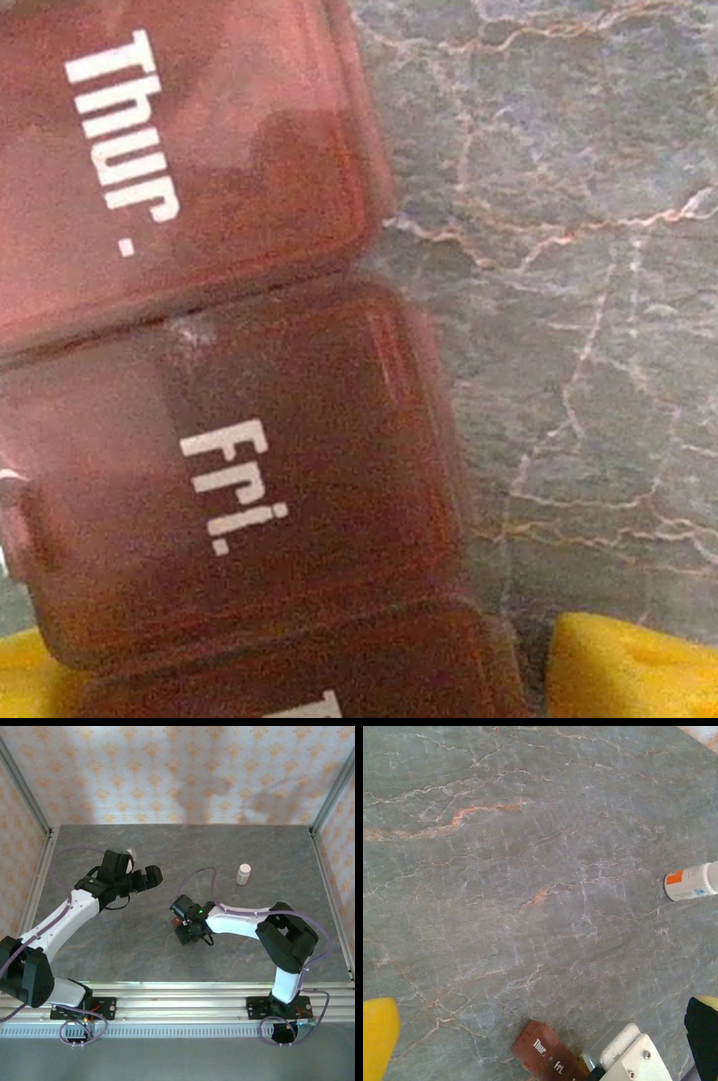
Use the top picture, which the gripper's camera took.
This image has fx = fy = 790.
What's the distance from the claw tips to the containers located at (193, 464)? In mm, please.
39 mm
